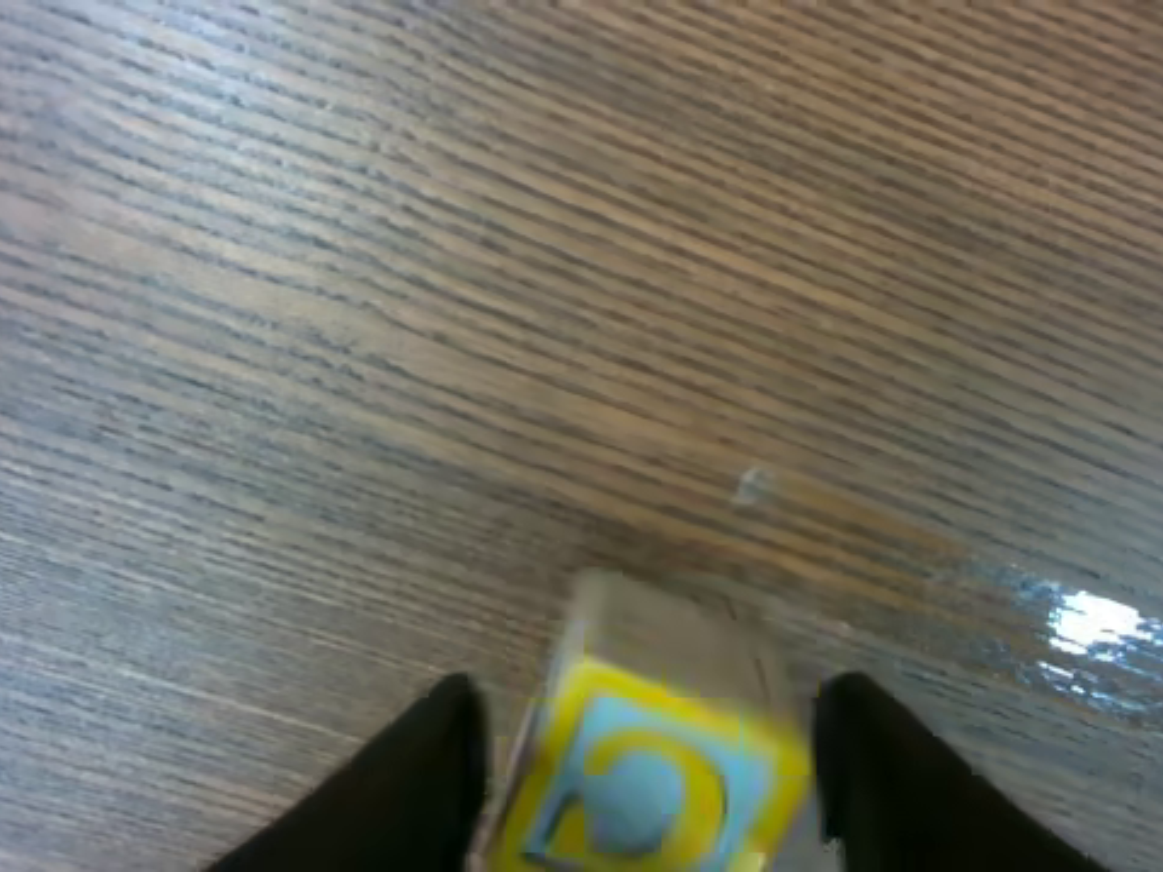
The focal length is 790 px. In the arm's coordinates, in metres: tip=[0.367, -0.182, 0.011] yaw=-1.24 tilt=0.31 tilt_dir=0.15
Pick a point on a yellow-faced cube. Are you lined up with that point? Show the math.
Yellow-faced cube: at (650, 781)
Spot straight below the gripper: (657, 716)
Offset right in the image ≈ -0.001 m
Offset up in the image ≈ -0.004 m
Image right, in the arm's axes = (cos(yaw), sin(yaw)) = (cos(-1.24), sin(-1.24)) = (0.325, -0.946)
Image up, in the arm's axes = (-sin(yaw), cos(yaw)) = (0.946, 0.325)
Move = offset right · image right + offset up · image up = -0.001 · (0.325, -0.946) + (-0.004) · (0.946, 0.325) = (-0.004, 0.000) m
Target = tip + move = (0.367, -0.182) + (-0.004, 0.000) = (0.363, -0.182) m
Distance to move = √((-0.004)² + 0.000²) = 0.004 m
Lined up (within 0.02 m)? 0.004 < 0.02, so yes
